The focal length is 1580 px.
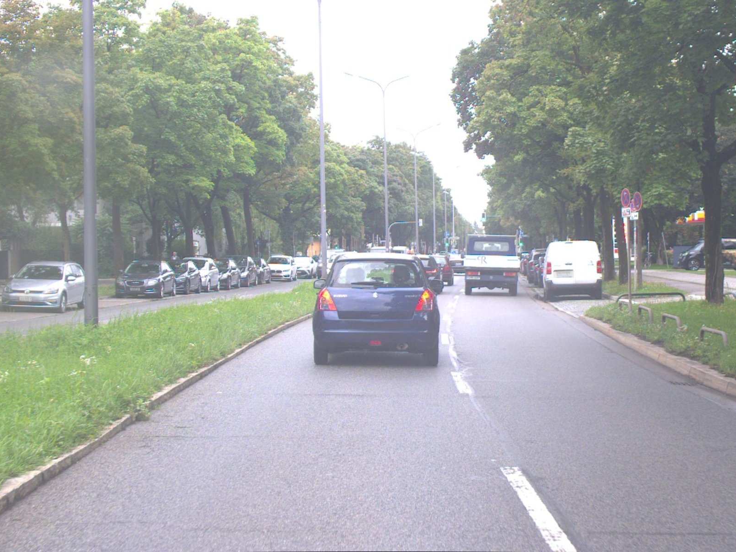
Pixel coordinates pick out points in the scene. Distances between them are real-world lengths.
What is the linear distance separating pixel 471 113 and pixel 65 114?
24733 millimetres

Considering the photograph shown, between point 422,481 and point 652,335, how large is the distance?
52.1 feet

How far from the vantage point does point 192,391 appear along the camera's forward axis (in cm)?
1627

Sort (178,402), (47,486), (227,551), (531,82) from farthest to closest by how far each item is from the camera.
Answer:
(531,82), (178,402), (47,486), (227,551)

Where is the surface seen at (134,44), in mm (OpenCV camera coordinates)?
(-9611, -9485, 64936)

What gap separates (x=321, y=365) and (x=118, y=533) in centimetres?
1173

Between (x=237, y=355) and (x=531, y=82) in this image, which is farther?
(x=531, y=82)

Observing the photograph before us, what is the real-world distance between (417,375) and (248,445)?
22.5ft

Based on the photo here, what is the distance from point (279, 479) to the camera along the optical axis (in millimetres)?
10214

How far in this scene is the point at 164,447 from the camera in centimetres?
1190

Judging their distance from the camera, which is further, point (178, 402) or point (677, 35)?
point (677, 35)

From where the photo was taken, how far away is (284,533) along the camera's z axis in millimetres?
8340

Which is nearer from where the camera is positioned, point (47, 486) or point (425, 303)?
point (47, 486)

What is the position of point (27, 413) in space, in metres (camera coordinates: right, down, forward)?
(-2.40, 0.96, 11.10)

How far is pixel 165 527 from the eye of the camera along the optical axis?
840cm

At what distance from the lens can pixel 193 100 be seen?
2464 inches

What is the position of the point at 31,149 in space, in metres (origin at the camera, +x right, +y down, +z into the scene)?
(-9.74, -3.64, 45.66)

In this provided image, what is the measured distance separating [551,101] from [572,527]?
49.7 meters

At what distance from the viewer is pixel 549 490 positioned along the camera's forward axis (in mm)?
9922

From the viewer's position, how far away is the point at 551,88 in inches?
2264

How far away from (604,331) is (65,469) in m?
19.5

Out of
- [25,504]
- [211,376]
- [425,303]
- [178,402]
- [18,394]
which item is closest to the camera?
[25,504]

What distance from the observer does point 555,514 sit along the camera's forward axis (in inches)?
353
